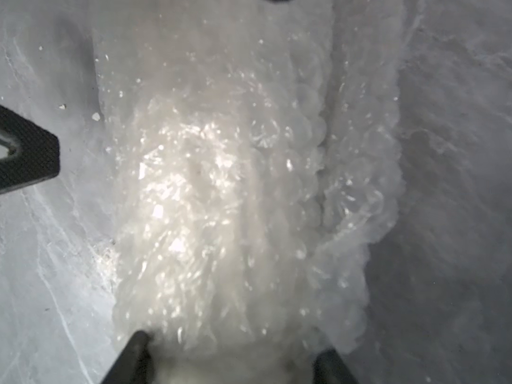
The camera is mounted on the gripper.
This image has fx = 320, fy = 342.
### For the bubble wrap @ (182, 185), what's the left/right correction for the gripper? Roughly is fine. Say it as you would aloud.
ten millimetres to the left

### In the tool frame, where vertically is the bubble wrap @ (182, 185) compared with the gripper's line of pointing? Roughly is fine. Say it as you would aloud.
forty-five millimetres up

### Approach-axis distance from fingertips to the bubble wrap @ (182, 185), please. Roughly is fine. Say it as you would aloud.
thirteen millimetres

